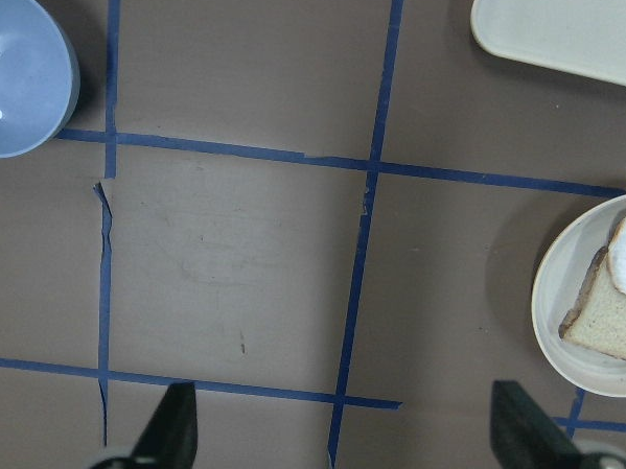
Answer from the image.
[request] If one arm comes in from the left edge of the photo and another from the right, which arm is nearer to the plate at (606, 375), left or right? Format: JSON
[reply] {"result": "right"}
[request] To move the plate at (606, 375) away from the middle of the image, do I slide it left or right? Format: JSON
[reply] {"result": "right"}
